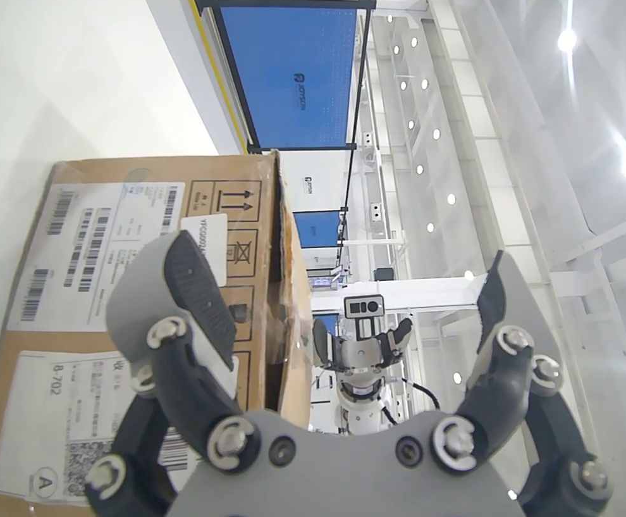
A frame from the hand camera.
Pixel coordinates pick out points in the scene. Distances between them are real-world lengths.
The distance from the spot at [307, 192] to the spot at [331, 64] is 1.7 m.
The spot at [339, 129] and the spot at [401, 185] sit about 4.7 m from each other.
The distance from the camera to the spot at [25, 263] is 0.2 m.
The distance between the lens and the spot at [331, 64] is 2.2 m.
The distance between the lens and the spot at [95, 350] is 0.2 m.
